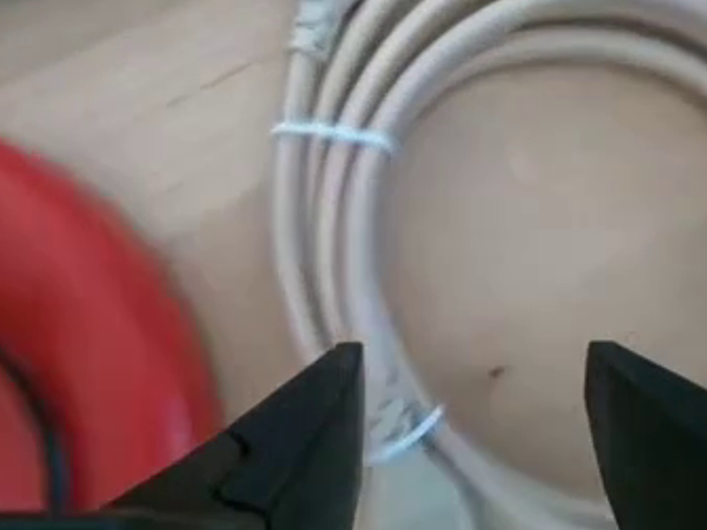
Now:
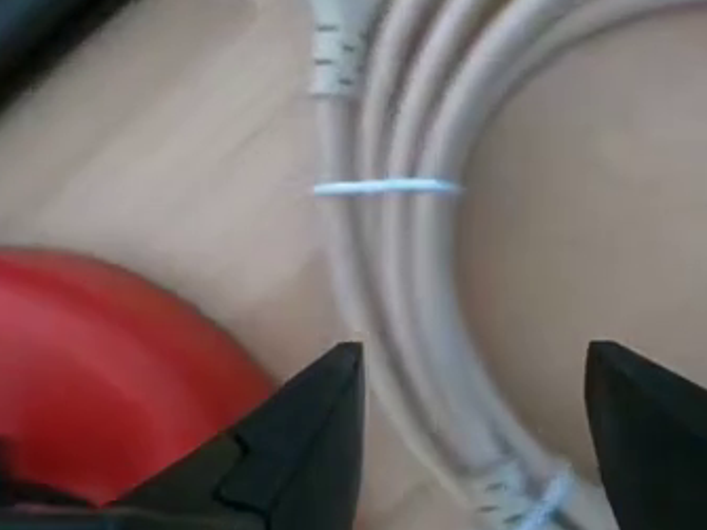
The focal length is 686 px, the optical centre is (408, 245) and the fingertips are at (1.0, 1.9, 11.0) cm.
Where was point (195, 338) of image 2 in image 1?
[131, 237]
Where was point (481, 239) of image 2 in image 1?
[401, 205]
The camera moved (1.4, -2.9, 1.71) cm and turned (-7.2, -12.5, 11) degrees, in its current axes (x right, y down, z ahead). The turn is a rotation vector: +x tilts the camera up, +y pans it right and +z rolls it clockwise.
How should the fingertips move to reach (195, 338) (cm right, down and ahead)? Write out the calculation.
In image 1: (131, 237)
Lens distortion: small
Without the rotation = (131, 237) rotated by (7.2, 12.5, -11) degrees = (287, 190)
Disparity in y = 190 − 338 = -148 px
Pixels from centre = 190 − 245 = -55 px
Depth = (focal length × move down − pixels from centre × move ahead) / disparity = (686 × (-2.9) − (-55) × 1.71) / (-148) = (-1989.4 − (-94.05)) / (-148) = -1895.35 / (-148) = 12.8 cm
Right of the camera = (x − centre x) × depth / focal length = (195 − 408) × 12.8 / 686 = -4.0 cm
Down from the camera = (y − centre y) × depth / focal length = (338 − 245) × 12.8 / 686 = 1.7 cm
Offset = (right, down, depth) − fingertips = (-4.0, 1.7, 12.8) − (1.0, 1.9, 11.0) = (-5.0, -0.2, 1.8) cm
Between the fingers? no
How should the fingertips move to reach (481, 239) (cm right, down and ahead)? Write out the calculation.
In image 1: (401, 205)
Lens distortion: small
Without the rotation = (401, 205) rotated by (7.2, 12.5, -11) degrees = (537, 103)
Disparity in y = 103 − 239 = -136 px
Pixels from centre = 103 − 245 = -142 px
Depth = (focal length × move down − pixels from centre × move ahead) / disparity = (686 × (-2.9) − (-142) × 1.71) / (-136) = (-1989.4 − (-242.82)) / (-136) = -1746.58 / (-136) = 12.8 cm
Right of the camera = (x − centre x) × depth / focal length = (481 − 408) × 12.8 / 686 = 1.4 cm
Down from the camera = (y − centre y) × depth / focal length = (239 − 245) × 12.8 / 686 = -0.1 cm
Offset = (right, down, depth) − fingertips = (1.4, -0.1, 12.8) − (1.0, 1.9, 11.0) = (0.4, -2.0, 1.8) cm
Between the fingers? no
